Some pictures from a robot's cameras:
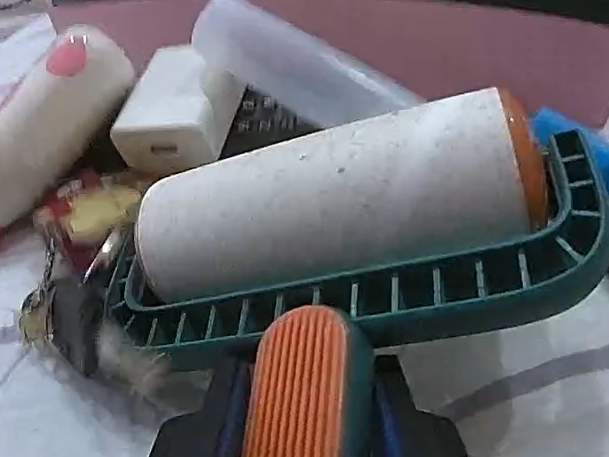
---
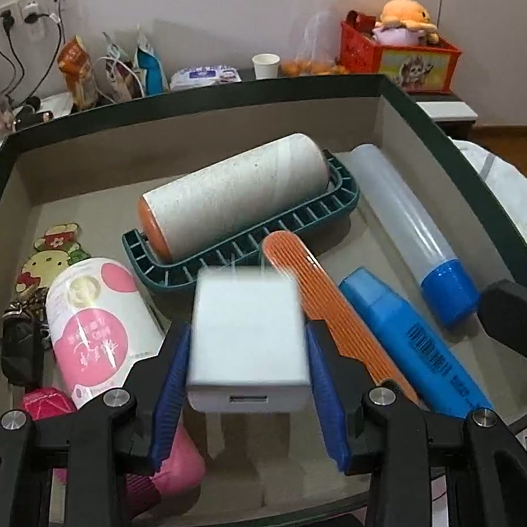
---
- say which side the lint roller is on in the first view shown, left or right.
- right
